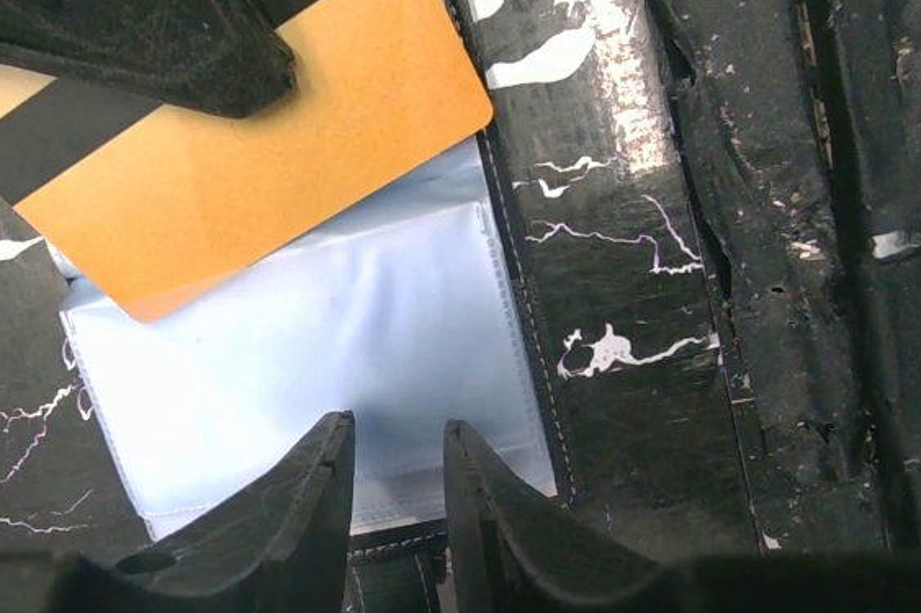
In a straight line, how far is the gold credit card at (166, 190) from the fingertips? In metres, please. 0.066 m
